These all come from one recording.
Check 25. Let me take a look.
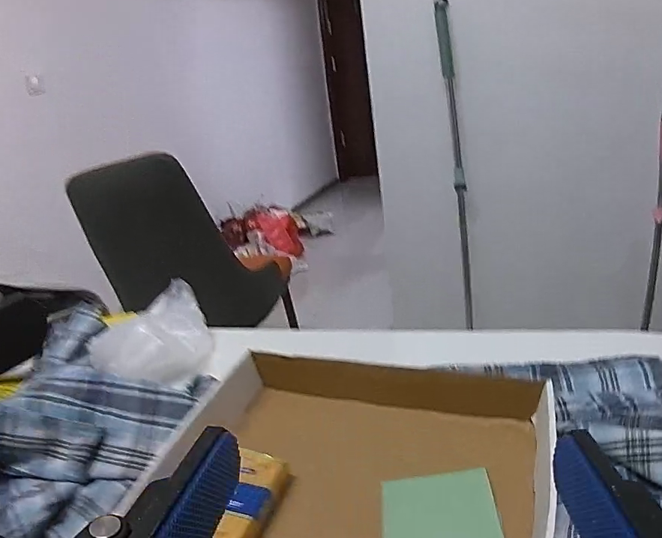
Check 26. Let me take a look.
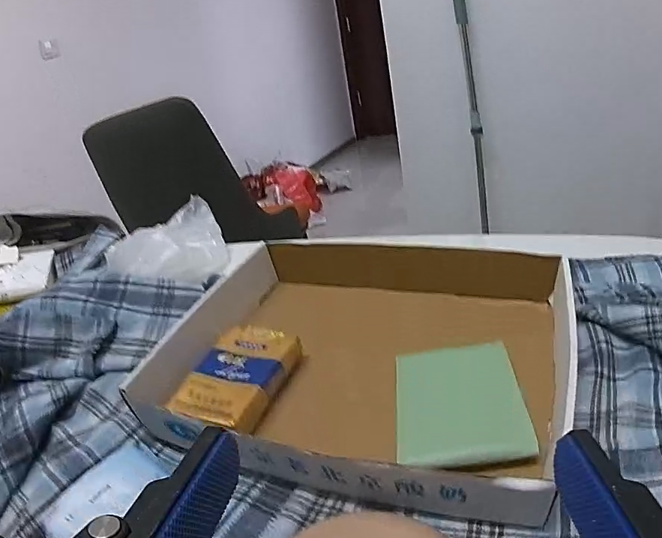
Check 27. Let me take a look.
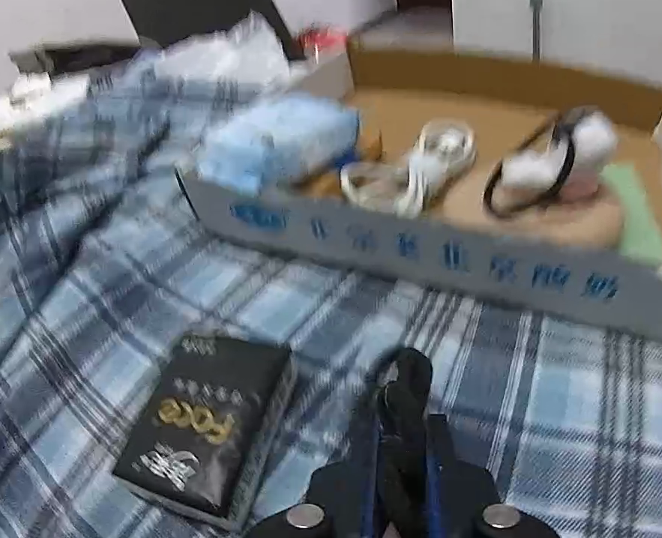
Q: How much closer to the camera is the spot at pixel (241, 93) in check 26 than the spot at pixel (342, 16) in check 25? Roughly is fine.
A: 1.0 m
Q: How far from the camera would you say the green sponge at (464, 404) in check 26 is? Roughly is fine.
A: 0.2 m
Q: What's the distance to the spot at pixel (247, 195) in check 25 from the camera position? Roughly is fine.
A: 3.0 m
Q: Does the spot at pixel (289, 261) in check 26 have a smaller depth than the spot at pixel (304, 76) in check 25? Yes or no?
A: yes
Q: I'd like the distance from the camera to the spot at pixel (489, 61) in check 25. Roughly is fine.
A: 1.1 m
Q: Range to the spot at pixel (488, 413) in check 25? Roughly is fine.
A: 0.3 m
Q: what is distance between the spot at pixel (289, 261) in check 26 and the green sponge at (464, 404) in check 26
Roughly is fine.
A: 0.2 m
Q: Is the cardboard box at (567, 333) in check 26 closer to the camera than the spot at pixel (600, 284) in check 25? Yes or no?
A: yes
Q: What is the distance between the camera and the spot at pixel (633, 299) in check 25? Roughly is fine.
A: 1.2 m
